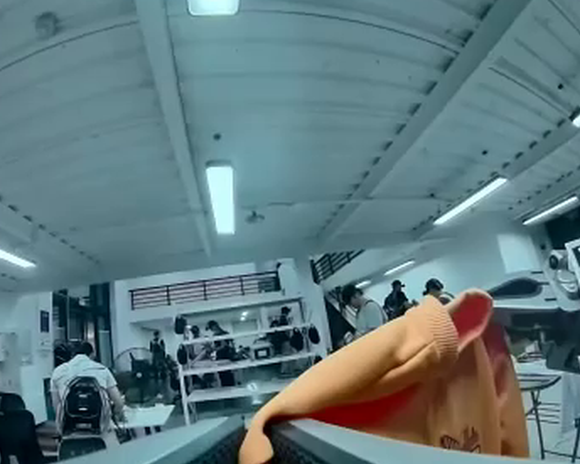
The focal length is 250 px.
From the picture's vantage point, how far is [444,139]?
8.084 feet

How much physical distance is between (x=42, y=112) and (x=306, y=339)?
356.7 centimetres

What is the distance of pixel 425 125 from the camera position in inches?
80.22

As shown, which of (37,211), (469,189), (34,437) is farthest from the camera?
(469,189)

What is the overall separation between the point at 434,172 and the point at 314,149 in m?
1.652

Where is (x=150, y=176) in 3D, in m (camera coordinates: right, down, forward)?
(-1.202, -0.544, 2.103)

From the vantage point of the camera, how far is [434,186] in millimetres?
3359

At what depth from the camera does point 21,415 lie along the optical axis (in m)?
0.846

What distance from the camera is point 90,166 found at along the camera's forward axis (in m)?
1.730

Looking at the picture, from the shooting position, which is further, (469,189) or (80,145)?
(469,189)

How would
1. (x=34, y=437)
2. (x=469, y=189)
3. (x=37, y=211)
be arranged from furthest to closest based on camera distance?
(x=469, y=189) → (x=37, y=211) → (x=34, y=437)

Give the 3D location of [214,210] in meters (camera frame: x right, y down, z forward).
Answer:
(-0.671, -0.215, 2.292)

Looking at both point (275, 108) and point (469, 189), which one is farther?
point (469, 189)

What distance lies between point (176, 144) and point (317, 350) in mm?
2944

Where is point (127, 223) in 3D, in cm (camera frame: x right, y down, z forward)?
(-185.2, -17.6, 262.9)

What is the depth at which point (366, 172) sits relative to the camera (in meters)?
2.886

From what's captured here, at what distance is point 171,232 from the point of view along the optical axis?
10.204 feet

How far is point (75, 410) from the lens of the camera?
1.035 meters

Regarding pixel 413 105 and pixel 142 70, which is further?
pixel 413 105

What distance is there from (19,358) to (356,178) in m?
5.560

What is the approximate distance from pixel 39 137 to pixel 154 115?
84.5cm

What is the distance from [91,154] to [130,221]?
1.138 meters

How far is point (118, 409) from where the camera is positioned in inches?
50.03
